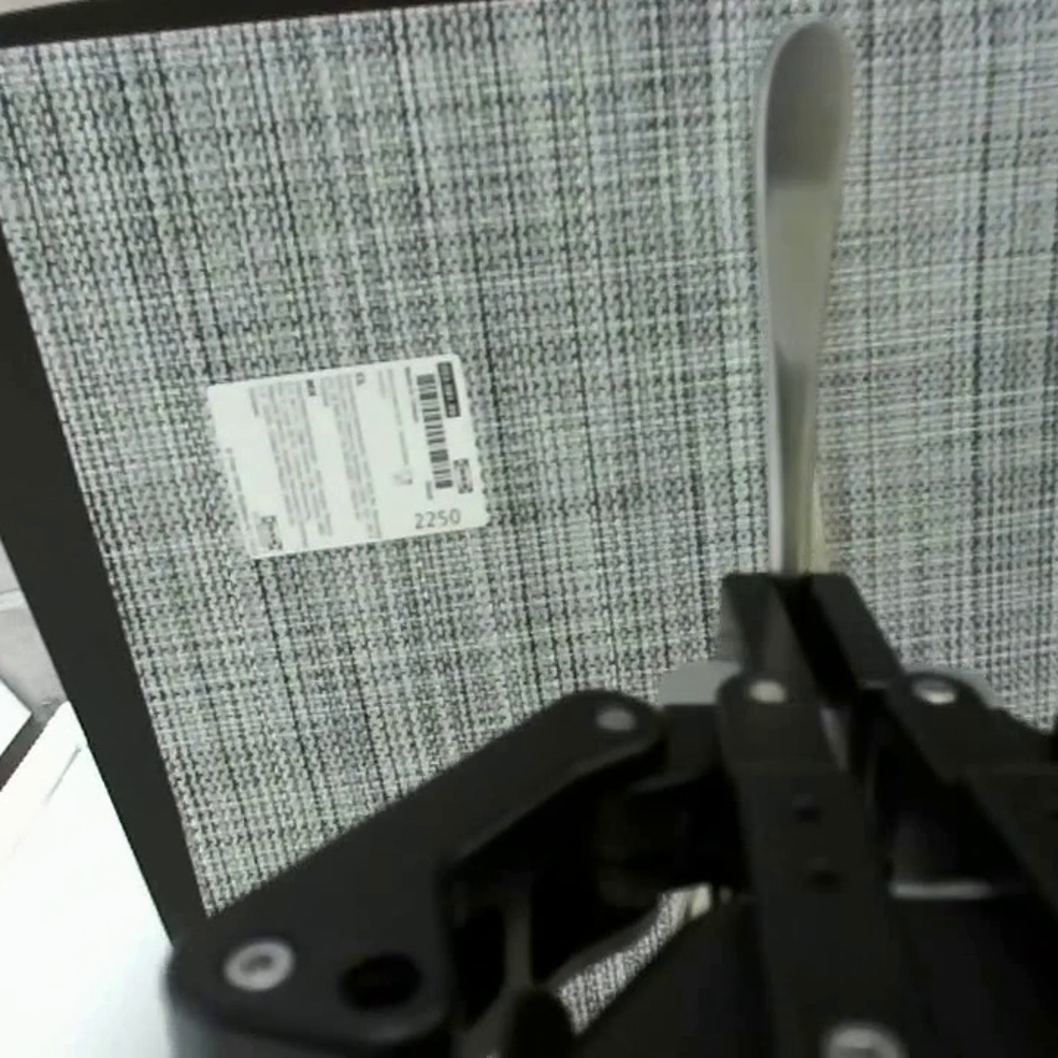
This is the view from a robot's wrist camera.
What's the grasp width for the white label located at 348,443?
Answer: ~6.1 cm
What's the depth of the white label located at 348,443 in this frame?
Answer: ~26.4 cm
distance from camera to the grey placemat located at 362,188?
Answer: ~24.4 cm
